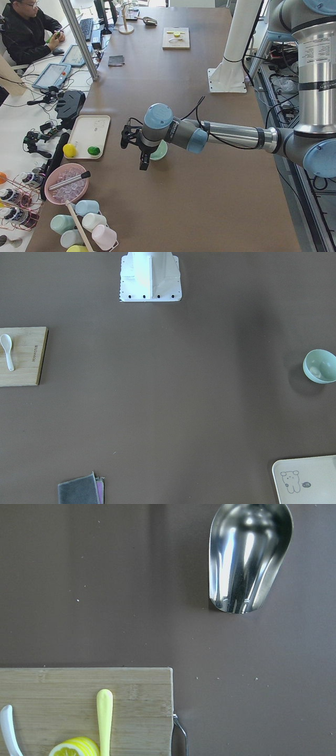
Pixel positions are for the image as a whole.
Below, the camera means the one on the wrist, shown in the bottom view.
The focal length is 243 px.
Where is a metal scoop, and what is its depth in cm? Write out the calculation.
Pixel: (248, 553)
Opposite edges: (209, 559), (282, 559)
Span in the image = 282 − 209 = 73 px
True span ≈ 9.1 cm
Distance from the camera = focal length × true span ÷ span in the image = 243 × 9.1 ÷ 73 = 30.3 cm
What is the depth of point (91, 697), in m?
0.34
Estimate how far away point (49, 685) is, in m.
0.35
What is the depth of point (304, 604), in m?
0.33
